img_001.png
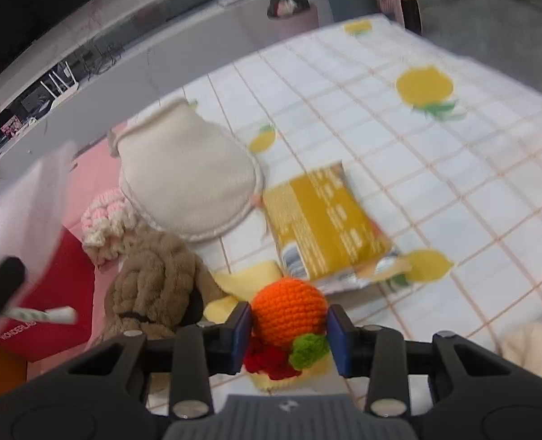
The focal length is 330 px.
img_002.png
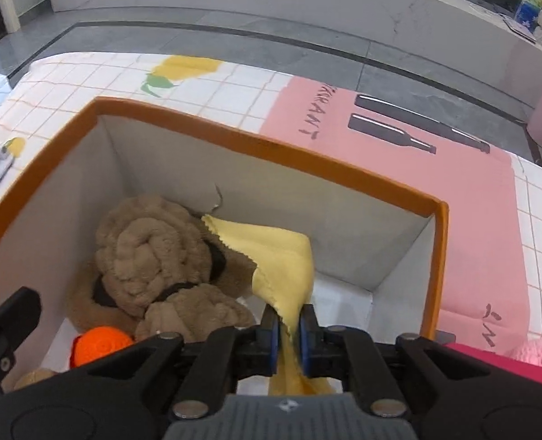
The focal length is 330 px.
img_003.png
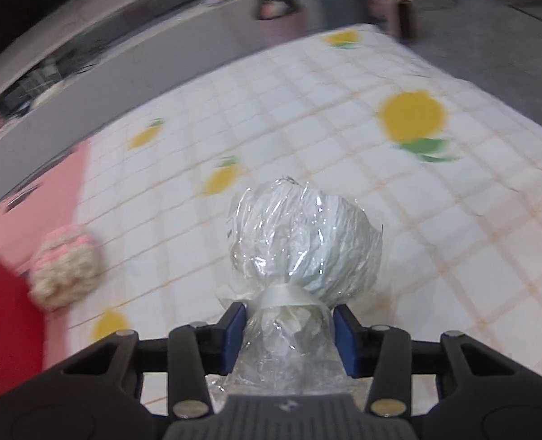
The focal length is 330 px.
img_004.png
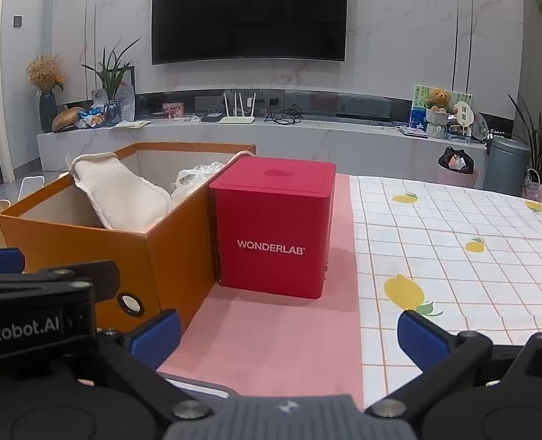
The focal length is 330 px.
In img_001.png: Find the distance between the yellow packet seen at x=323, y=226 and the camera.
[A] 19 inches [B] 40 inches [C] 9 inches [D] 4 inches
C

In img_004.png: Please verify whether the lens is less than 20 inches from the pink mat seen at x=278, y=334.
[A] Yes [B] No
A

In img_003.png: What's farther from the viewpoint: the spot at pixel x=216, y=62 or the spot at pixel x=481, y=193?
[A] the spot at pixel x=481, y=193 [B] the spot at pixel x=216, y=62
B

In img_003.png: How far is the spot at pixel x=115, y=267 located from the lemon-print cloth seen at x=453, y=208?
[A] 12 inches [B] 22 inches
A

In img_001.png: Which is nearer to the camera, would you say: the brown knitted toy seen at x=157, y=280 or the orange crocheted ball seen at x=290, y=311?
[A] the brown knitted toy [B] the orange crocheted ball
B

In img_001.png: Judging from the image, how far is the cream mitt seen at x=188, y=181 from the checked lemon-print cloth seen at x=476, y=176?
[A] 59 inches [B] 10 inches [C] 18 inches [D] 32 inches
B

